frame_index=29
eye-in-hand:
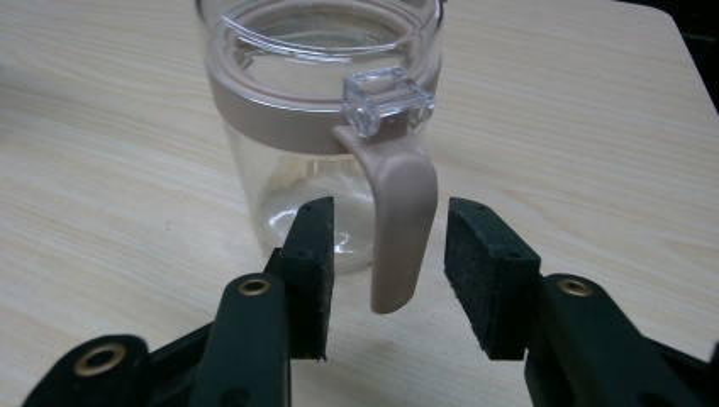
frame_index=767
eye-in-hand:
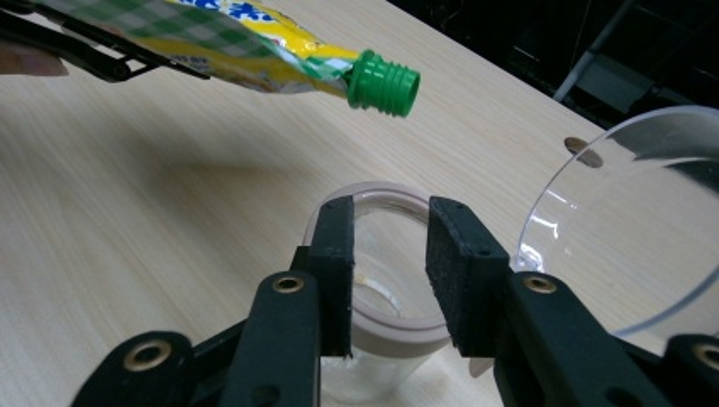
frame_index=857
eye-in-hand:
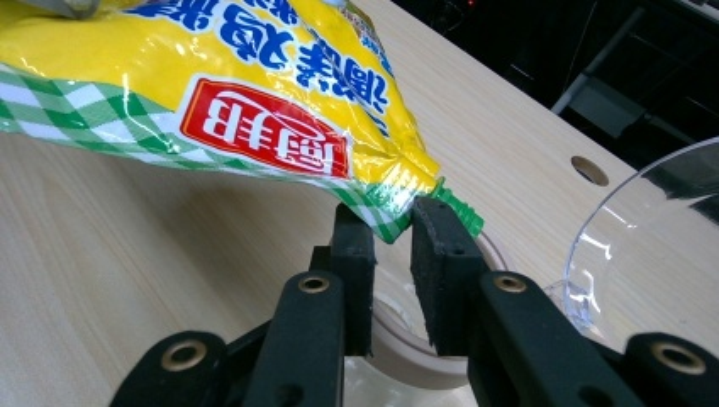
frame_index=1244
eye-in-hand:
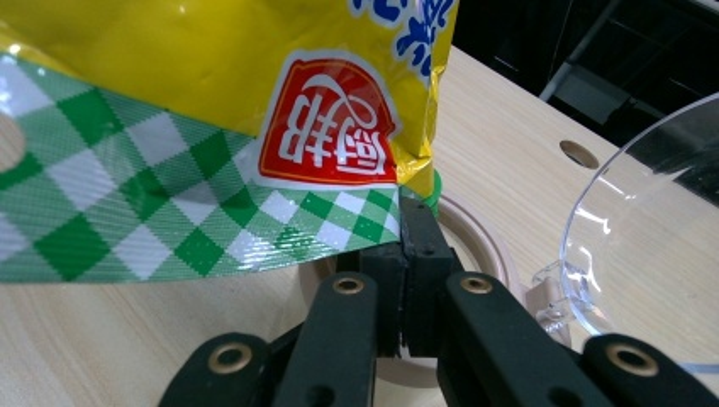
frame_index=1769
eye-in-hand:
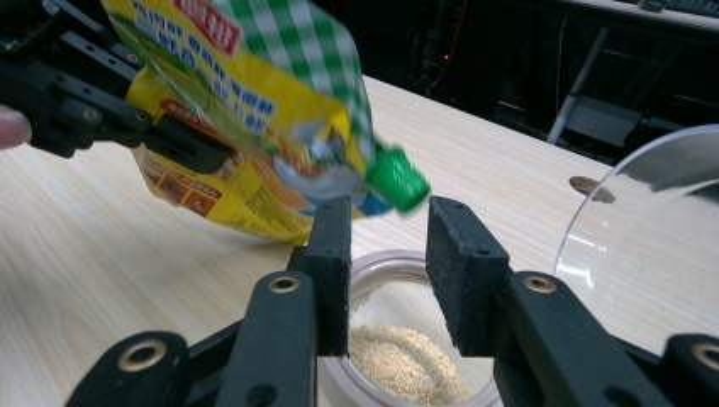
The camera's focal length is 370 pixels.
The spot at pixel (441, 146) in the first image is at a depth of 237 mm.
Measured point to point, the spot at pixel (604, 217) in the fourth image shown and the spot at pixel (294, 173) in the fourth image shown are 112 mm apart.
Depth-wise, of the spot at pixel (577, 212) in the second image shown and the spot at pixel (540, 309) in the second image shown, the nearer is the spot at pixel (540, 309) in the second image shown.
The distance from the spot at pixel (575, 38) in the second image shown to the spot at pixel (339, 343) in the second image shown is 2030 mm.
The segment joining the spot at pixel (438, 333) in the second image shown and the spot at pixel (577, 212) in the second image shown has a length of 78 mm.
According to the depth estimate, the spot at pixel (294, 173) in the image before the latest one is 84 mm from the camera.
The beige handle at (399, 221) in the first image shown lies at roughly 84 mm from the camera.
